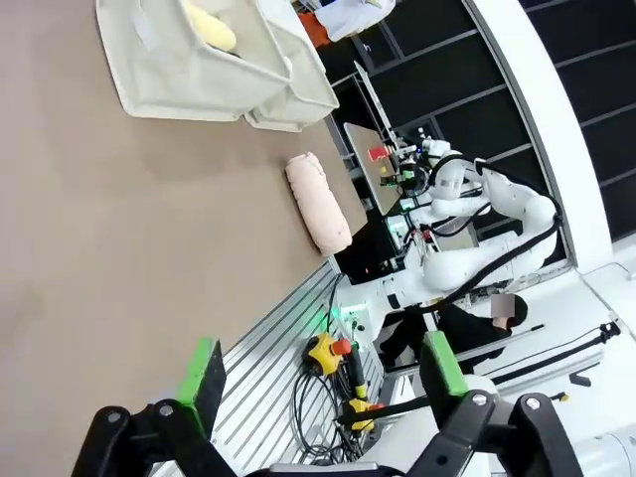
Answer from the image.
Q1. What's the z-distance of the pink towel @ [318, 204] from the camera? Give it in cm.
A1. 71.6 cm

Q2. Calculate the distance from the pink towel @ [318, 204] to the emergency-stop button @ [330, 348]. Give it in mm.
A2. 347 mm

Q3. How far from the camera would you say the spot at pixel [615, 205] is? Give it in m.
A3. 3.731 m

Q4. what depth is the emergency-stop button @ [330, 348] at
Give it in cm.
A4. 83.1 cm

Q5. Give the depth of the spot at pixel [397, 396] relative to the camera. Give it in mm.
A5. 1196 mm

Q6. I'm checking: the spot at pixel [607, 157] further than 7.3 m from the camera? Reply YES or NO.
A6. NO

